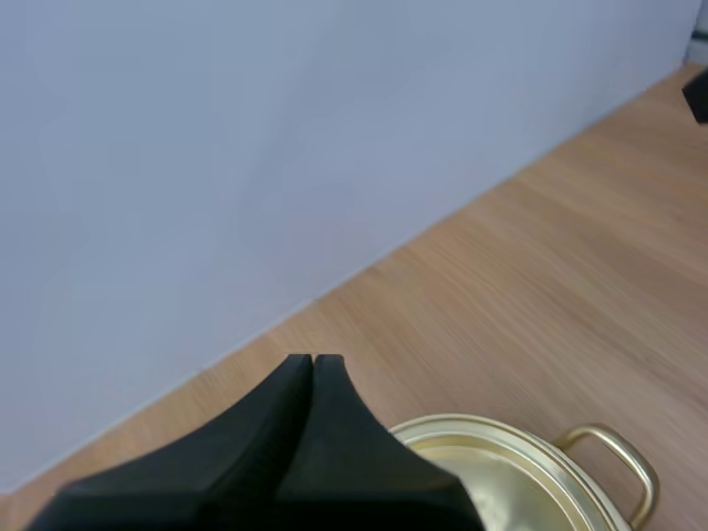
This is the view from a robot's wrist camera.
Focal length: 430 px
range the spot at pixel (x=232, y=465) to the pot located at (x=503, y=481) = 24.1 centimetres
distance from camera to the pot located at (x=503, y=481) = 25.4 centimetres
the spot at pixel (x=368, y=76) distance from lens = 35.2 centimetres
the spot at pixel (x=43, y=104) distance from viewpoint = 24.8 centimetres
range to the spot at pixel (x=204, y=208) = 34.0 centimetres
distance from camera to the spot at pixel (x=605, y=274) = 41.0 centimetres
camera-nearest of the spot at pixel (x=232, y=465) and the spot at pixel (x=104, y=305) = The spot at pixel (x=232, y=465)
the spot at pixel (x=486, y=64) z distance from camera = 41.2 centimetres
